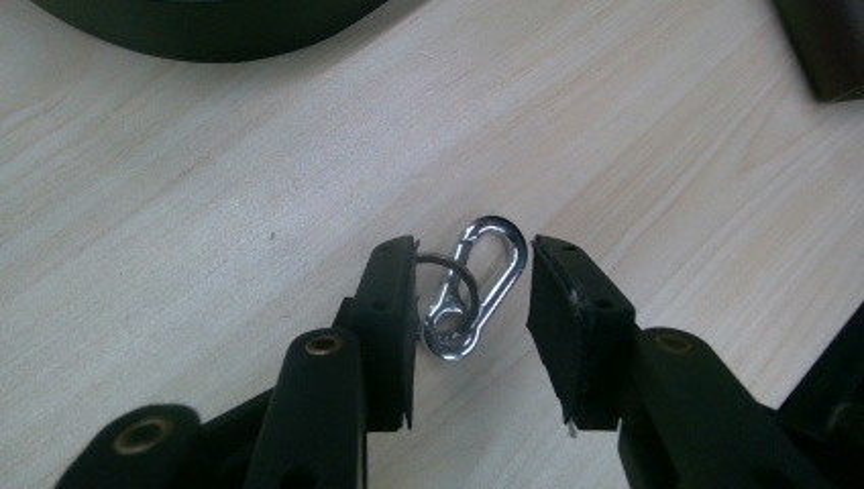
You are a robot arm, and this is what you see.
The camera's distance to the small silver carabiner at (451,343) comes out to 0.14 meters.
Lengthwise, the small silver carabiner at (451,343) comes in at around 0.05 meters.
